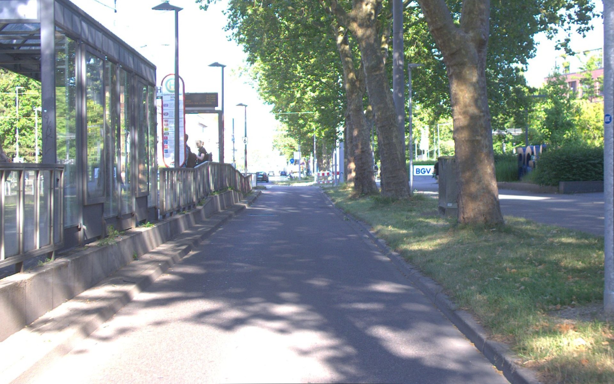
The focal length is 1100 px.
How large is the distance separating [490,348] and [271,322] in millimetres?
2329

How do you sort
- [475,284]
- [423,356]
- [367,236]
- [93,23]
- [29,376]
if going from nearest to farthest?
1. [29,376]
2. [423,356]
3. [475,284]
4. [93,23]
5. [367,236]

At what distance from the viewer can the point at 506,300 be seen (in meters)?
10.5

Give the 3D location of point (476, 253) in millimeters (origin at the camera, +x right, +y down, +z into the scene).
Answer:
(2320, 885, 14832)

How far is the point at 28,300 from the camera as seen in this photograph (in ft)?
29.5

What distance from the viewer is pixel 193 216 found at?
875 inches

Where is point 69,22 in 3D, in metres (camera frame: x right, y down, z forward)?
(-2.51, -1.75, 11.69)

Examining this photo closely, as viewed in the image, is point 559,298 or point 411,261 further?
point 411,261

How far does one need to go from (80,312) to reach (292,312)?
2238 millimetres

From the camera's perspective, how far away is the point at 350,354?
8.78 metres

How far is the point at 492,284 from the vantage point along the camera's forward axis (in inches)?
465

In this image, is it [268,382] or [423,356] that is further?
[423,356]

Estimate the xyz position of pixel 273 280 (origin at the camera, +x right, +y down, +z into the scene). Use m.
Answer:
(-0.40, 1.17, 14.03)

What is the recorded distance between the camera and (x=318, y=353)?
8742mm

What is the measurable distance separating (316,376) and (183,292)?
4956 millimetres

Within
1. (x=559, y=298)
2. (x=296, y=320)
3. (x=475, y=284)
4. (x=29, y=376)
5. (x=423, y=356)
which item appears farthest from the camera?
(x=475, y=284)

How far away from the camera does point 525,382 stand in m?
7.49

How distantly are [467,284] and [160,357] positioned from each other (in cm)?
450

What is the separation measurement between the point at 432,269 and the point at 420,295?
1606 millimetres

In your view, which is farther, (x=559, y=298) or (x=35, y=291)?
(x=559, y=298)

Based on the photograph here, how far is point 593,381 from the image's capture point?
22.1ft

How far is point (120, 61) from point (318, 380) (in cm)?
872

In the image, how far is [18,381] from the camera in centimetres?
700
